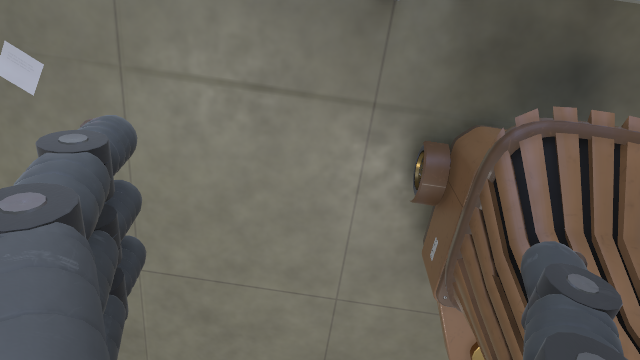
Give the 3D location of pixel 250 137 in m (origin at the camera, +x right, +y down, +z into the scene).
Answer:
(-0.173, -0.106, 0.957)

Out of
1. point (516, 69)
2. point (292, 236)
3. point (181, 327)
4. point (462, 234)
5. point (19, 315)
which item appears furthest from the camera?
point (181, 327)

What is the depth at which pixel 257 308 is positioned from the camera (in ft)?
3.930

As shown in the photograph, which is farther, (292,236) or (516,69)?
(292,236)

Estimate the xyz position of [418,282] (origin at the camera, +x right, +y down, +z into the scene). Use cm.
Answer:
(28.5, 29.6, 111.3)

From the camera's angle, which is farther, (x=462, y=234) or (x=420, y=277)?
(x=420, y=277)

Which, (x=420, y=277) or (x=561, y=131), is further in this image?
(x=420, y=277)

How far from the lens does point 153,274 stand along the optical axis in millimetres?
1167

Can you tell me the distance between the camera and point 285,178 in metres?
0.999

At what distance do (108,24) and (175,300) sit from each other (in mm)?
803

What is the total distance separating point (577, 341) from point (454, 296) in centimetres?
75.1

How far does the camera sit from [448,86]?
0.873 meters

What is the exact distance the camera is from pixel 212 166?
39.31 inches

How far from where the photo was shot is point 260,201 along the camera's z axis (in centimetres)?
103.3

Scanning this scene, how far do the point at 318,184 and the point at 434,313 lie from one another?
1.792 feet

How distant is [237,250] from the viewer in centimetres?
110.8

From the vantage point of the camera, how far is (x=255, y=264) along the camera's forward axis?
112.5 centimetres

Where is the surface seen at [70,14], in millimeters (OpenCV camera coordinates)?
(-557, -370, 861)

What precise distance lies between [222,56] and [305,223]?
0.474m

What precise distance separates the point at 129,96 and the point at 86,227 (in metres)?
0.970

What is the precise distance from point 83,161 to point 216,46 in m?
0.852

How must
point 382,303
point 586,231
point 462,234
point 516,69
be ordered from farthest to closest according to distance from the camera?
point 382,303
point 516,69
point 462,234
point 586,231

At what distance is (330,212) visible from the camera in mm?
1034
